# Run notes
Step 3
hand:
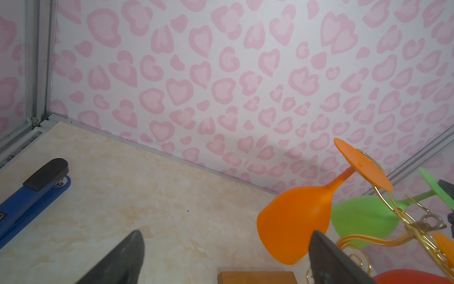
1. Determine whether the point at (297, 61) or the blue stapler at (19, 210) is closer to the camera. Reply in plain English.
The blue stapler at (19, 210) is closer to the camera.
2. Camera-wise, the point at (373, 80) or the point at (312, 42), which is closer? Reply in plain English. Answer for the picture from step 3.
The point at (312, 42) is nearer.
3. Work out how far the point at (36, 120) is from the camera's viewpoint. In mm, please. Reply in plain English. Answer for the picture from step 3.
It's roughly 451 millimetres from the lens.
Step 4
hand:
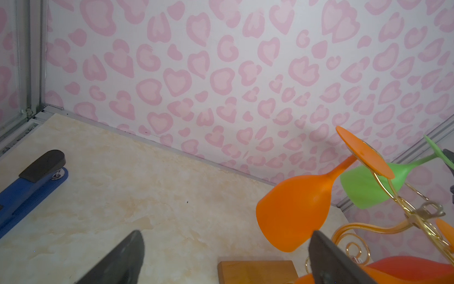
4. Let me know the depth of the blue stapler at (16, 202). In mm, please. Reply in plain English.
Roughly 270 millimetres from the viewpoint.
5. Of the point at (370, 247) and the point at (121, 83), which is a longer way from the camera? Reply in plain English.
Probably the point at (370, 247).
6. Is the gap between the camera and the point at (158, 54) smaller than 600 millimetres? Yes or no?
Yes
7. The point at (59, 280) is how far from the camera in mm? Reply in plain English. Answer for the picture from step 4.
I'd estimate 270 millimetres.
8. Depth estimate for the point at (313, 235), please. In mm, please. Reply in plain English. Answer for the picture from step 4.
The camera is 94 millimetres from the point at (313, 235).
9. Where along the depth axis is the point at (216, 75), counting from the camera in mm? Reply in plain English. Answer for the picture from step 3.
Close to 482 millimetres.
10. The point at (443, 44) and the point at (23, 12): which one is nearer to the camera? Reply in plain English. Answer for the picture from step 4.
The point at (23, 12) is nearer.
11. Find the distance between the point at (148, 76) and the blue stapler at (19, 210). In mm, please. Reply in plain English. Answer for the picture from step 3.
Somewhere around 333 millimetres.
